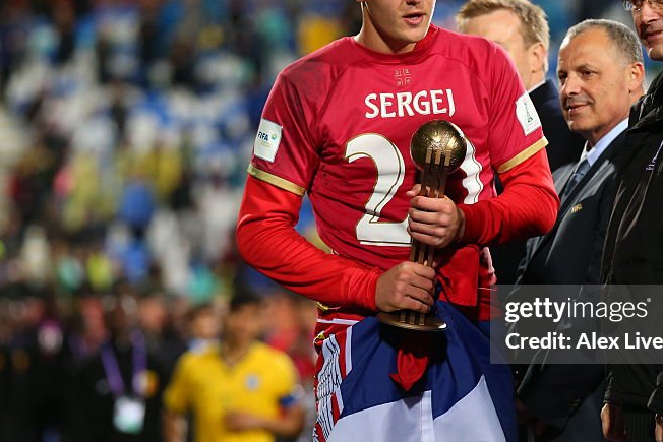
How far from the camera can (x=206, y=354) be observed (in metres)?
18.4

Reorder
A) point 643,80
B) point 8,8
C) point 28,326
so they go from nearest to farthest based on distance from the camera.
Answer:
1. point 643,80
2. point 28,326
3. point 8,8

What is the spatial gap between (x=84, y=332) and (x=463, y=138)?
22.3 m

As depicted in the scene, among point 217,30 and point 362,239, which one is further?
point 217,30

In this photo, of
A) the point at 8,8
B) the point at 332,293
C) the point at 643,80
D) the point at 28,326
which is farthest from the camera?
the point at 8,8

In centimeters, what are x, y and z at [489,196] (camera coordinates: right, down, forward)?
(40, -6, 766)

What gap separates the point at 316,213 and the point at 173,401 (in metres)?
10.8

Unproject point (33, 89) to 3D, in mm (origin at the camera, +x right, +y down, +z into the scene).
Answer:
(-4690, -2062, 47433)

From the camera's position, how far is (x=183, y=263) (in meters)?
41.1

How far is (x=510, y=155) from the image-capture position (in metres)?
7.64

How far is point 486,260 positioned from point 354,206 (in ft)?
1.57

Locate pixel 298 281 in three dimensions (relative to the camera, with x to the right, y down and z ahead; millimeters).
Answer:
(-81, 149, 7347)

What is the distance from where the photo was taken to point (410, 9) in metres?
7.44

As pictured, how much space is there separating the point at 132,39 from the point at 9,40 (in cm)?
194

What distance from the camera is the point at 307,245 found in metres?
7.37

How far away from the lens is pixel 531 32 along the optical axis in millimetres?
10252

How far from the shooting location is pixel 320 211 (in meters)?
7.67

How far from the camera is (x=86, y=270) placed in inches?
1509

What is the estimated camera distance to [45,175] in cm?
4249

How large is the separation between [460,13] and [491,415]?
3.34 m

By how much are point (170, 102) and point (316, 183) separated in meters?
38.7

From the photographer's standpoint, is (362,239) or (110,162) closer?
(362,239)

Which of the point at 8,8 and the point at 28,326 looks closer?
the point at 28,326
